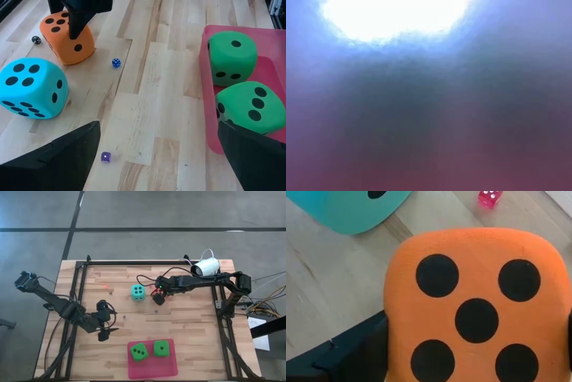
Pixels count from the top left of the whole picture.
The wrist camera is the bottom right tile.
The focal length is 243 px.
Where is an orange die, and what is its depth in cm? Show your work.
Pixel: (476, 322)
Opposite edges: (389, 321), (567, 321)
Span in pixels = 567 - 389 = 178 px
Real span ≈ 7.0 cm
Distance from the camera = focal length * real span / span in pixels = 243 * 7.0 / 178 = 9.6 cm
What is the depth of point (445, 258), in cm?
9.6
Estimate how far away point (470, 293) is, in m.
0.095
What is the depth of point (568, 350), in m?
0.095
